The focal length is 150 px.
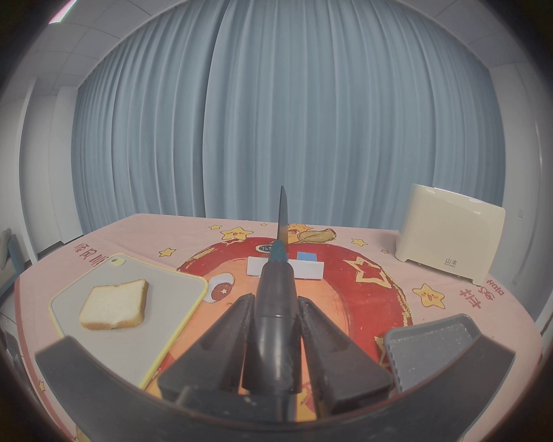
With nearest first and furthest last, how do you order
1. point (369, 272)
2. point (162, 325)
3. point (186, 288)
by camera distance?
point (162, 325) → point (186, 288) → point (369, 272)

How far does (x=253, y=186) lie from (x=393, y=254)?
83.1cm

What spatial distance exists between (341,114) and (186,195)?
1139mm

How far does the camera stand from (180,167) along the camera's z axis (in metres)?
0.907

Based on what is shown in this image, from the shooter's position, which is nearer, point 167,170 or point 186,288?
point 186,288

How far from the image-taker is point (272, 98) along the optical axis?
724mm

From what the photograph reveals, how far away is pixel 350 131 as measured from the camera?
0.749 meters

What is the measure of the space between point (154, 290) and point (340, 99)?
109.7cm

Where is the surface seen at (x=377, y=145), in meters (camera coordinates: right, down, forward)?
(0.617, -0.462, 0.749)

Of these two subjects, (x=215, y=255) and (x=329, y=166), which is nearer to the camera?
(x=215, y=255)

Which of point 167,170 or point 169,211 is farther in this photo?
point 169,211

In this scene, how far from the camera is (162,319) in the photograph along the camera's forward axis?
0.125 meters

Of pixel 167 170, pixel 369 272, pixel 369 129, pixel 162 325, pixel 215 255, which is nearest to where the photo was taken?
pixel 162 325

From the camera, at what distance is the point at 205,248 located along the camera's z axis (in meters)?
0.294

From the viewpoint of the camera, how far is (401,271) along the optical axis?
8.67 inches

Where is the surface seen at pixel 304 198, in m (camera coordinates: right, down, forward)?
(0.168, -0.136, 0.898)

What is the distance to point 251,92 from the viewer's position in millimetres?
752

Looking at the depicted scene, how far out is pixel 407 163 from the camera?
29.65 inches

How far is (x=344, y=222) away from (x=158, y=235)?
0.969 m

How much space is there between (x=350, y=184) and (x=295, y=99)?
61.2 cm

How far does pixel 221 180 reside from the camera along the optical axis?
3.064ft

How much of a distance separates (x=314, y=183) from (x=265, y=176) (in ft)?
0.977

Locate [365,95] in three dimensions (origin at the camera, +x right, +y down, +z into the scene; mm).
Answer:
(536, -748, 647)
